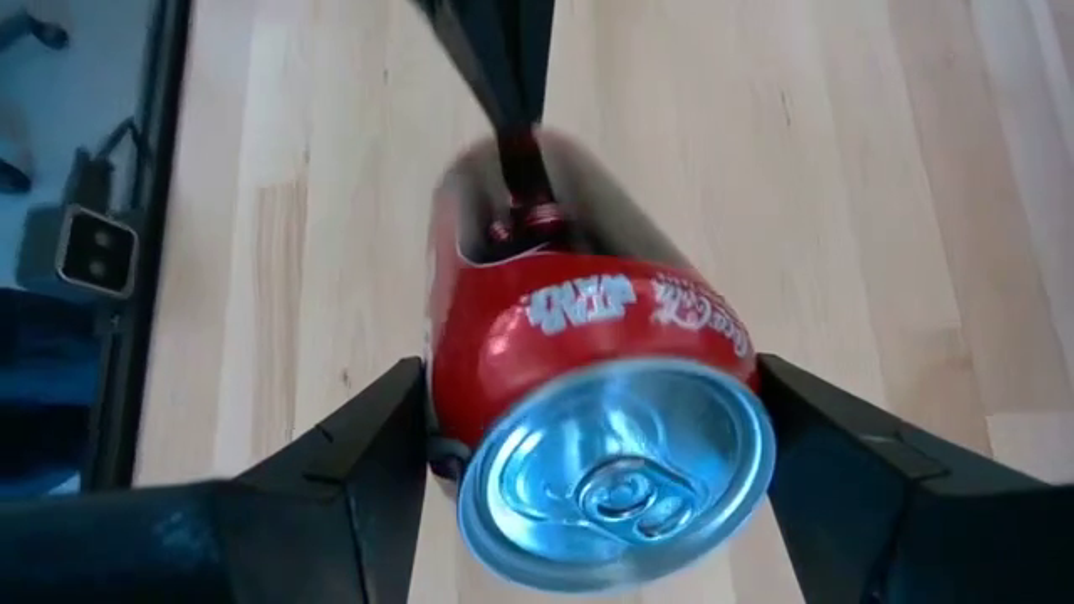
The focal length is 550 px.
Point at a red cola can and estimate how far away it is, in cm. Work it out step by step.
Location: (601, 443)
Edge pixels: (430, 391), (740, 322)
Apparent span = sqrt((740 - 430)^2 + (391 - 322)^2) = 318 px
Real span: about 5.0 cm
Distance = focal length * real span / apparent span = 550 * 5.0 / 318 = 8.6 cm
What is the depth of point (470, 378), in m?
0.081
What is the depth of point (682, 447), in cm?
8.2
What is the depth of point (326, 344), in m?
0.321
